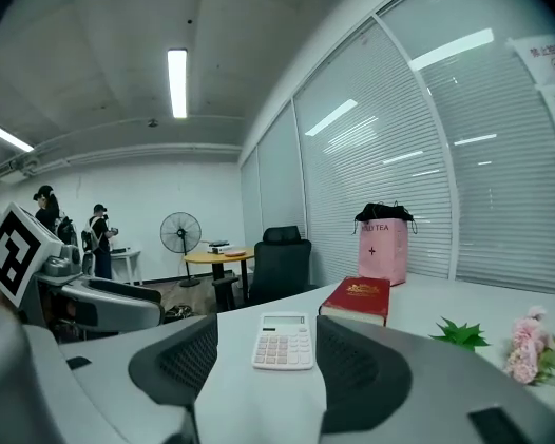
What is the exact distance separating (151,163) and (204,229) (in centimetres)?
204.1

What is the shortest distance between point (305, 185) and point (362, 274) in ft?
3.42

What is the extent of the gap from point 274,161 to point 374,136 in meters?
1.40

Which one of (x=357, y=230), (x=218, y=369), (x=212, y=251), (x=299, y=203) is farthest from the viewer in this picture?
(x=212, y=251)

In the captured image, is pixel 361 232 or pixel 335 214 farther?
pixel 335 214

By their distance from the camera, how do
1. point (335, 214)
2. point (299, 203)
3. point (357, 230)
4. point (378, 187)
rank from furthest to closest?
point (299, 203) → point (335, 214) → point (357, 230) → point (378, 187)

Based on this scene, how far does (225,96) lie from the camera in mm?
2597

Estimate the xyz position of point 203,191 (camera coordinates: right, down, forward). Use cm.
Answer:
(-169.3, -73.0, 342.7)

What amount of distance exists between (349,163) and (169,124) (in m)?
3.87

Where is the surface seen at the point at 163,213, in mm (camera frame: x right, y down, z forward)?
(-2523, -239, 3044)

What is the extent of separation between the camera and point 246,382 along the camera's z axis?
202 millimetres

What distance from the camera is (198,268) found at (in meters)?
3.29

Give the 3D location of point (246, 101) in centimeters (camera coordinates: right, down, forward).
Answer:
(-57.7, -243.1, 281.3)

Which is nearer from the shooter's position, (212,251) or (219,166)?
(212,251)

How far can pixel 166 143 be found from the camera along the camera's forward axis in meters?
2.83

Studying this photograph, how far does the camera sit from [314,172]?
1.42 meters

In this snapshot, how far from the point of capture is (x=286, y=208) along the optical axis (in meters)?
1.89

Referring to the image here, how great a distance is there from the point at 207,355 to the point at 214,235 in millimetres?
3642

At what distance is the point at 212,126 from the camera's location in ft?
10.74

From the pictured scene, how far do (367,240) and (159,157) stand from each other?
4.29 meters

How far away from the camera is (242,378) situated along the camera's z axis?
0.21 meters

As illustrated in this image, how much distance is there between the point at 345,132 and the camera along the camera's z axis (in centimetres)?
107.7

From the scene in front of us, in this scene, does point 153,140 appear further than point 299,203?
Yes
